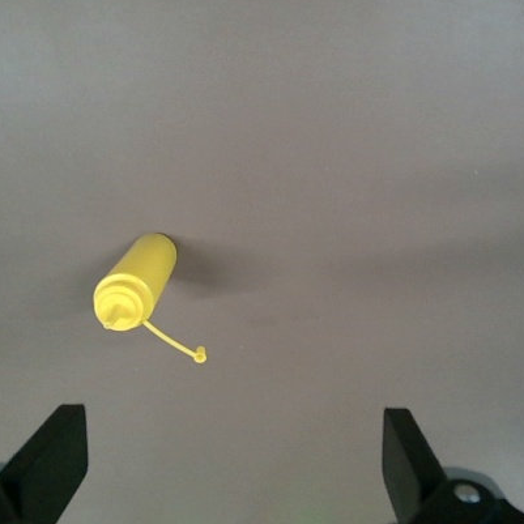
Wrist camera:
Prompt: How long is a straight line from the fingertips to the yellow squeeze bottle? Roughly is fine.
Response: My estimate: 254 mm.

